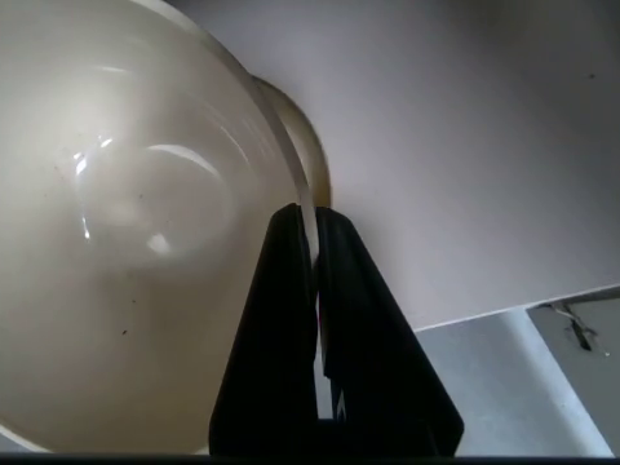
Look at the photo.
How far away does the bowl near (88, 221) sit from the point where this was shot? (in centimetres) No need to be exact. 18 cm.
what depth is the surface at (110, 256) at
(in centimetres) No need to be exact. 18 cm.
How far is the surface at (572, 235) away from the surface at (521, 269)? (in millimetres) 26 mm.
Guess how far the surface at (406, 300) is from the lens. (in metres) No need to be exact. 0.21 m.
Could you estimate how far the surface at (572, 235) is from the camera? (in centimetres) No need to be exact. 19 cm.
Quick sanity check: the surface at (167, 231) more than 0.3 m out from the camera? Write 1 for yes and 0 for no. 0
